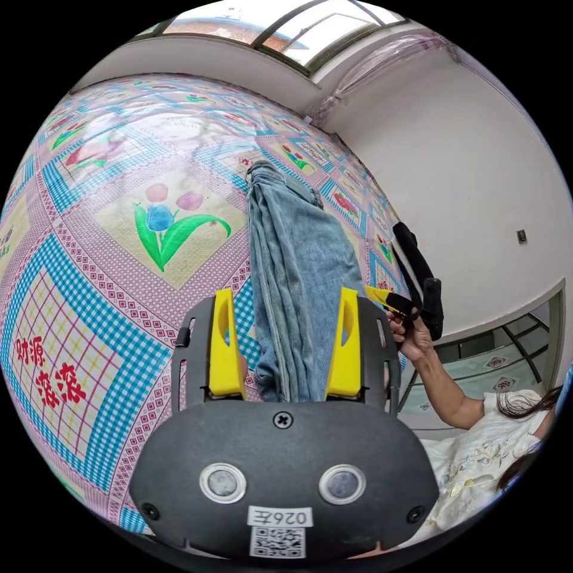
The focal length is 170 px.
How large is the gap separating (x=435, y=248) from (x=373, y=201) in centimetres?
61.9

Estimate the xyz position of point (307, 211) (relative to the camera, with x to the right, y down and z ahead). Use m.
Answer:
(0.034, -0.148, 0.288)

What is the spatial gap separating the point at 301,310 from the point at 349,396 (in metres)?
0.144

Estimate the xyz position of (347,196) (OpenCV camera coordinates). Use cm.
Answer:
(25.5, -41.8, 64.3)

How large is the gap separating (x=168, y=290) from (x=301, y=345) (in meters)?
0.171

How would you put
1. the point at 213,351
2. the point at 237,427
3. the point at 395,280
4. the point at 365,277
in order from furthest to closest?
the point at 395,280
the point at 365,277
the point at 213,351
the point at 237,427

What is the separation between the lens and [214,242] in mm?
221

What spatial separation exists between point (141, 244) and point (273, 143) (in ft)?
1.849

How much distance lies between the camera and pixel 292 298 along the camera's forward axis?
207mm

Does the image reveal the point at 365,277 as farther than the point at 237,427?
Yes

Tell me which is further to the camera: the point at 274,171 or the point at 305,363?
the point at 274,171

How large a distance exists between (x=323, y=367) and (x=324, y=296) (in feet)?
0.364

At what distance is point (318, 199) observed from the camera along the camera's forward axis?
1.165 feet

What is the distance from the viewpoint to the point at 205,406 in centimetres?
4.8

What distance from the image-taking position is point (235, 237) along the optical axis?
0.244m

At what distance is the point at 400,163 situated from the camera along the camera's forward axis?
0.989m

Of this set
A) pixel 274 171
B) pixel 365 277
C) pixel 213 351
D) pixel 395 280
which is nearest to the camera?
pixel 213 351

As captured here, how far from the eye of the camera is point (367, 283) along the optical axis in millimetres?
445

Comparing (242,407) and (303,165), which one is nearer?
(242,407)

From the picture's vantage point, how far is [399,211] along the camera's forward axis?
113.5cm

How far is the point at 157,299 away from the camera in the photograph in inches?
6.12

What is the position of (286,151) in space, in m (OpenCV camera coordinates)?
(-0.011, -0.506, 0.480)

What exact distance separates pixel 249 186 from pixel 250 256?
0.536 feet
